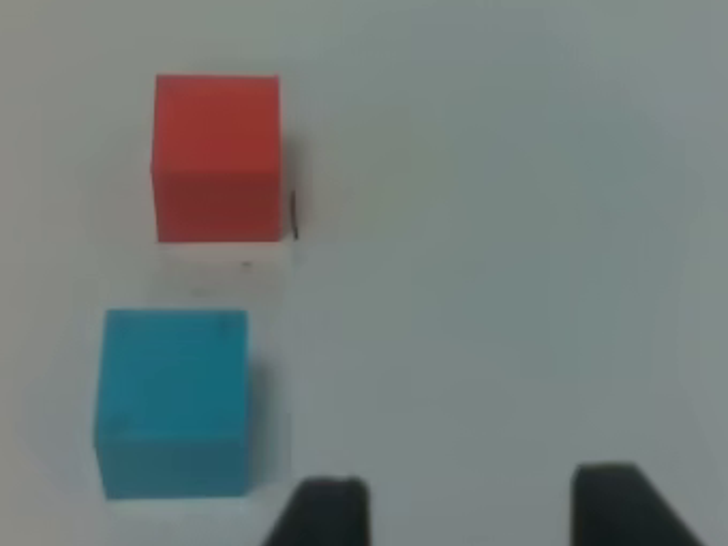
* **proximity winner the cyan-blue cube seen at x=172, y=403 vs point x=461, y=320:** The cyan-blue cube seen at x=172, y=403
